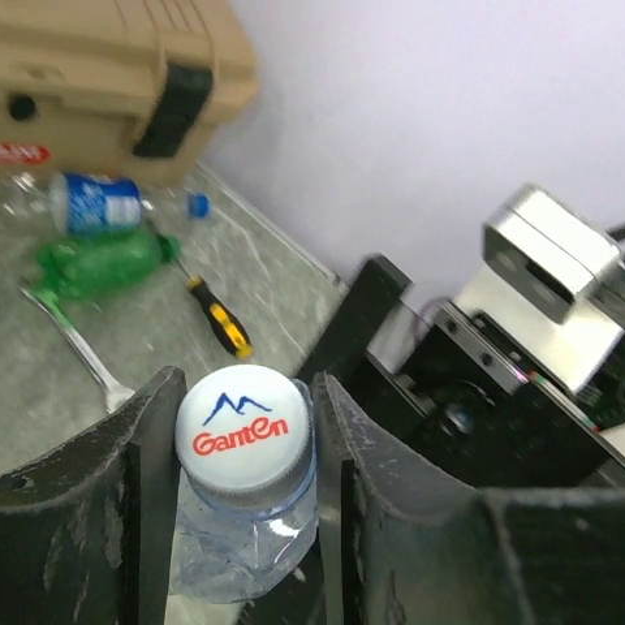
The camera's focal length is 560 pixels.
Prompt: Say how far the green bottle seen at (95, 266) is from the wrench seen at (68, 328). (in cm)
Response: ~6.8 cm

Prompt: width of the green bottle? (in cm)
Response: ~5.5 cm

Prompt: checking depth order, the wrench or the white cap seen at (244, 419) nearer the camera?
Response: the white cap

